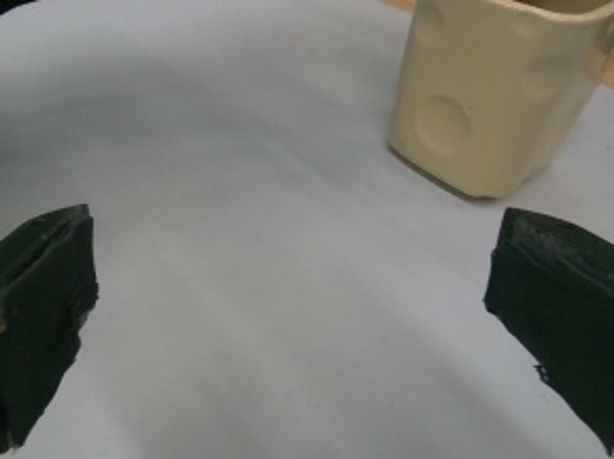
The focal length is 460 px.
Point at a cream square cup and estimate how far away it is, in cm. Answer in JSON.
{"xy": [508, 58], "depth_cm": 20.1}
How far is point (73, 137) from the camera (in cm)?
32.0
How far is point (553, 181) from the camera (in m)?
0.274
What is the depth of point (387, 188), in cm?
27.4
